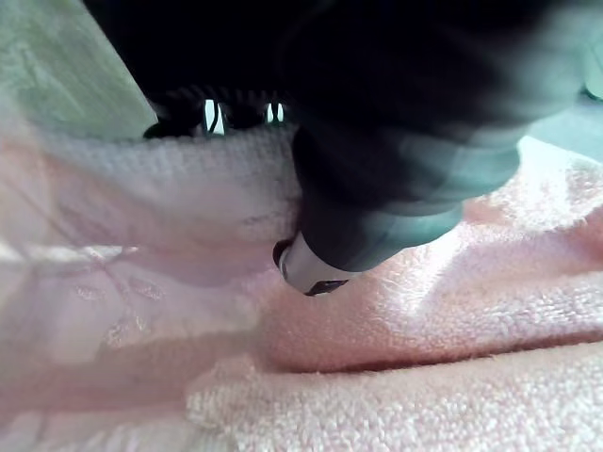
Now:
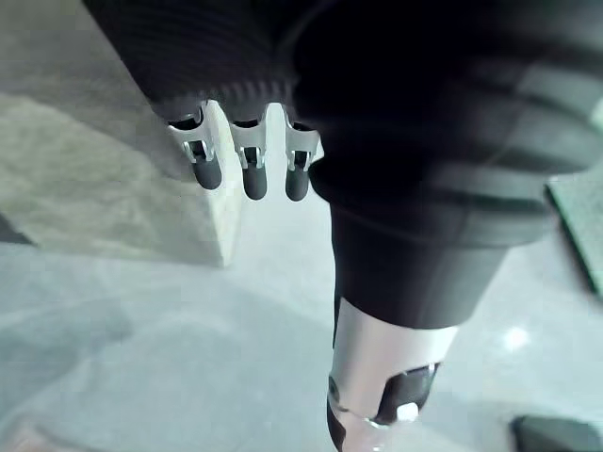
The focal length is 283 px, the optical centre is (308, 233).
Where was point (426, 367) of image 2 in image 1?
moved
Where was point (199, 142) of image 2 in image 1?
moved
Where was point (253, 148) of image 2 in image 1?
moved
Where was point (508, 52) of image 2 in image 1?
on the gripper
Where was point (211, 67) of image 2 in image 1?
on the gripper
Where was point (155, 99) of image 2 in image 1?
on the gripper
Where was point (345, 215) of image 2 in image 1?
on the gripper
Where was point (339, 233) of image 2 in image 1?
on the gripper
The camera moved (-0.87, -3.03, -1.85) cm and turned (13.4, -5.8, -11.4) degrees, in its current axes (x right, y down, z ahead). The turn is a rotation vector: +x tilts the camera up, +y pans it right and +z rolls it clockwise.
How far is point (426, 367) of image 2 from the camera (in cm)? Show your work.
In image 1: it moved, so can't triangulate
Depth ≈ 6.7 cm
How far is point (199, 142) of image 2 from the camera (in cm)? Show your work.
In image 1: it moved, so can't triangulate
Depth ≈ 12.3 cm
